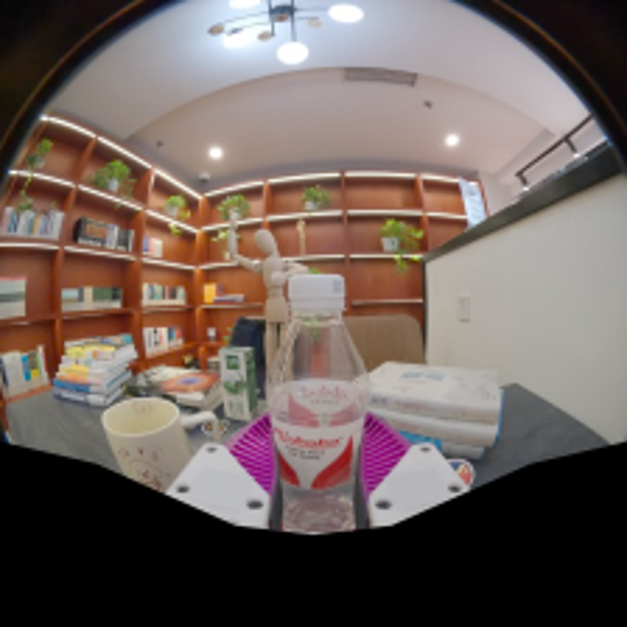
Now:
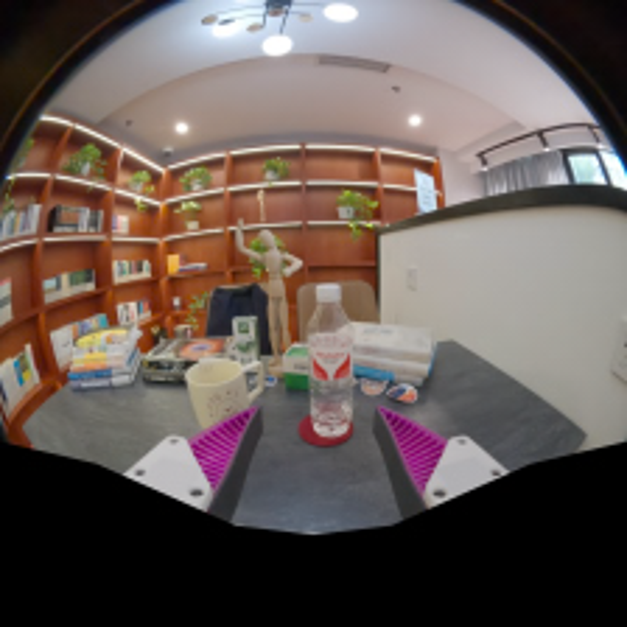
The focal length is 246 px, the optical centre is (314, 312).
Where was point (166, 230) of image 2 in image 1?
[203, 259]
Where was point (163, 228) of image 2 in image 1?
[200, 256]
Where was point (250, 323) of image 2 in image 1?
[241, 356]
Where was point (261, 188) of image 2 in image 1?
[301, 219]
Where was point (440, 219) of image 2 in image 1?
[491, 231]
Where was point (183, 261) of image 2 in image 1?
[220, 292]
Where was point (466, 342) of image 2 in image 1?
[532, 386]
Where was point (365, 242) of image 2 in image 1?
[411, 276]
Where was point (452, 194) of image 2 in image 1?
hidden
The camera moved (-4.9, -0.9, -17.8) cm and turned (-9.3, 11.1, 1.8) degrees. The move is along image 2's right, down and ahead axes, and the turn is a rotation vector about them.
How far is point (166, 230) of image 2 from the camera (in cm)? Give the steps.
In image 1: (203, 259)
Lens distortion: too large to triangulate
Depth by eye ~ 224.5 cm
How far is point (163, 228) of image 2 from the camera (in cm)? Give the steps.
In image 1: (200, 256)
Lens distortion: too large to triangulate
Depth by eye ~ 218.5 cm
